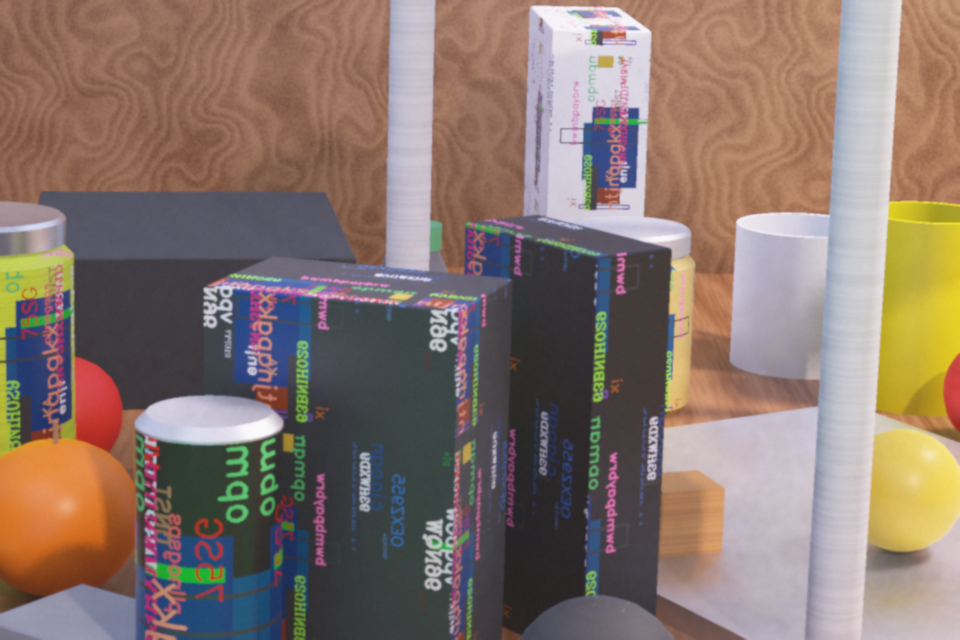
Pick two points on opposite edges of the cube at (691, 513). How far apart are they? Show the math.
Real size ≈ 4.1 cm
Edge pixels: (690, 554), (694, 470)
Size in pixels = √((694 − 690)² + (554 − 470)²) = 84 px
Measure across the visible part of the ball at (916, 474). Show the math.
Real size ≈ 5.4 cm
Edge pixels: (911, 550), (919, 432)
Size in pixels = √((919 − 911)² + (550 − 432)²) = 118 px
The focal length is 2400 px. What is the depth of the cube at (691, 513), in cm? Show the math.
Distance = focal length × real size ÷ size in pixels = 2400 × 4.1 ÷ 84 = 117.1 cm
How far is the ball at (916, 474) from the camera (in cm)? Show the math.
Distance = focal length × real size ÷ size in pixels = 2400 × 5.4 ÷ 118 = 109.8 cm
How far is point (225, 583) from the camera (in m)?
0.848
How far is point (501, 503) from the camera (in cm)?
93.7
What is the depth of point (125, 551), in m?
1.054
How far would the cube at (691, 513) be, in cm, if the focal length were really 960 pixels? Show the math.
Distance = focal length × real size ÷ size in pixels = 960 × 4.1 ÷ 84 = 46.9 cm
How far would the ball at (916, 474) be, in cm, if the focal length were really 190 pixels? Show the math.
Distance = focal length × real size ÷ size in pixels = 190 × 5.4 ÷ 118 = 8.7 cm
